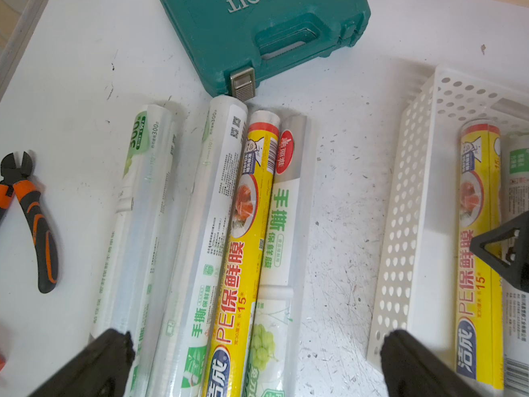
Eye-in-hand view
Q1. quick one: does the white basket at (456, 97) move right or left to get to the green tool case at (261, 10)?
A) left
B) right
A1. A)

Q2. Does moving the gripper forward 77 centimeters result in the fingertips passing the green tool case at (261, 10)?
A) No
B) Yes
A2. B)

